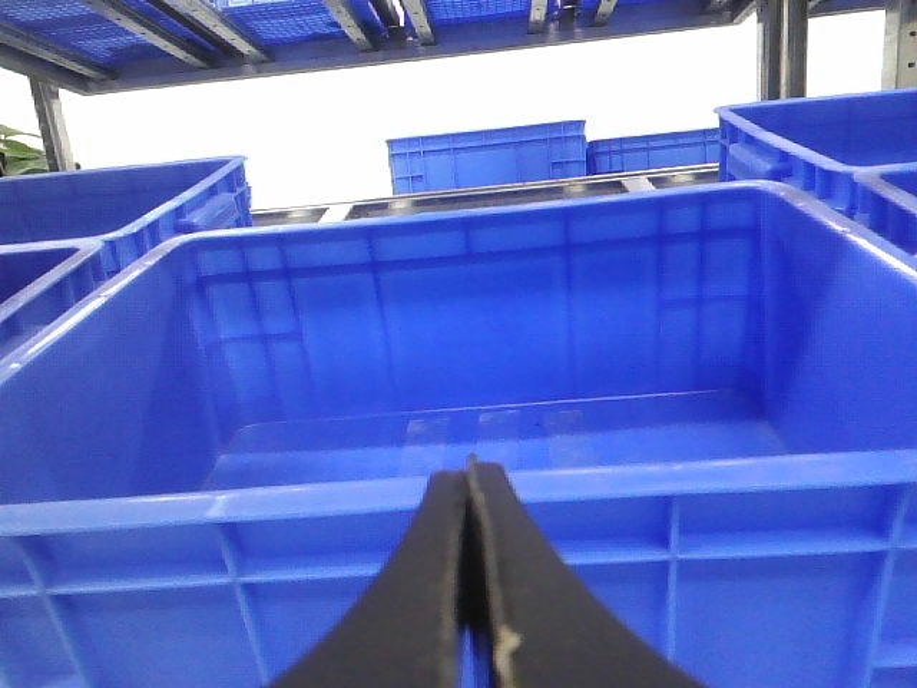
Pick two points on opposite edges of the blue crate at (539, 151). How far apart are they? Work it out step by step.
Physical size ≈ 41.5 cm
Opposite edges: (392, 167), (585, 147)
Apparent size = √((585 - 392)² + (167 - 147)²) = 194 px
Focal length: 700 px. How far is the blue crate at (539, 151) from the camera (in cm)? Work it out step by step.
Depth = focal length × physical size / apparent size = 700 × 41.5 / 194 = 149.7 cm
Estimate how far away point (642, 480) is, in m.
0.207
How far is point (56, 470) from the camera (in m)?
0.346
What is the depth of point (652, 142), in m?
1.816
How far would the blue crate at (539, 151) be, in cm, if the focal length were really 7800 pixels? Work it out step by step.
Depth = focal length × physical size / apparent size = 7800 × 41.5 / 194 = 1668.6 cm
